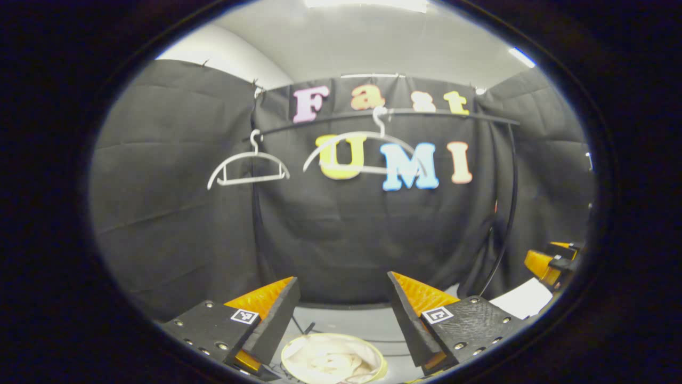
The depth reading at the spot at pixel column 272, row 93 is 1097 millimetres.
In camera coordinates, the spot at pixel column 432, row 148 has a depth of 933 millimetres.
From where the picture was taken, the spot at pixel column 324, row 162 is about 1016 millimetres away.
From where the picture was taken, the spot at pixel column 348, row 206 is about 1001 millimetres away.
